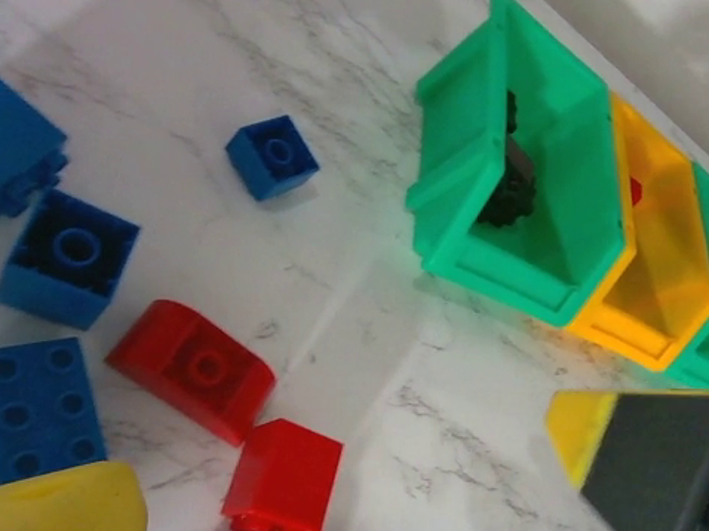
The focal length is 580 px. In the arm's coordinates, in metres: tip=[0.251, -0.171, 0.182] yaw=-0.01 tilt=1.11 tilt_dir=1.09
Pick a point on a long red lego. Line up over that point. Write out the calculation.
Long red lego: at (284, 479)
Where the gripper would land: (125, 527)
Gap right in the picture ≈ 0.046 m
Gap up in the picture ≈ 0.019 m
Picture right, in the arm's axes = (cos(yaw), sin(yaw)) = (cos(-0.01), sin(-0.01)) = (1.000, -0.010)
Picture up, in the arm's axes = (-sin(yaw), cos(yaw)) = (0.010, 1.000)
Move = gap right × picture right + gap up × picture up = 0.046 × (1.000, -0.010) + 0.019 × (0.010, 1.000) = (0.046, 0.019) m
Goal = tip + move = (0.251, -0.171) + (0.046, 0.019) = (0.297, -0.152) m
Length of the move = √(0.046² + 0.019²) = 0.050 m
Lined up already (within 0.02 m)? 0.050 ≥ 0.02, so no
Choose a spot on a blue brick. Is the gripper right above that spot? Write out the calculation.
Blue brick: at (270, 154)
Where the gripper would land: (125, 527)
Gap right in the picture ≈ 0.024 m
Gap up in the picture ≈ 0.170 m
Picture right, in the arm's axes = (cos(yaw), sin(yaw)) = (cos(-0.01), sin(-0.01)) = (1.000, -0.010)
Picture up, in the arm's axes = (-sin(yaw), cos(yaw)) = (0.010, 1.000)
Move = gap right × picture right + gap up × picture up = 0.024 × (1.000, -0.010) + 0.170 × (0.010, 1.000) = (0.026, 0.170) m
Goal = tip + move = (0.251, -0.171) + (0.026, 0.170) = (0.277, -0.001) m
Length of the move = √(0.026² + 0.170²) = 0.172 m
Lined up (within 0.02 m)? 0.172 ≥ 0.02, so no
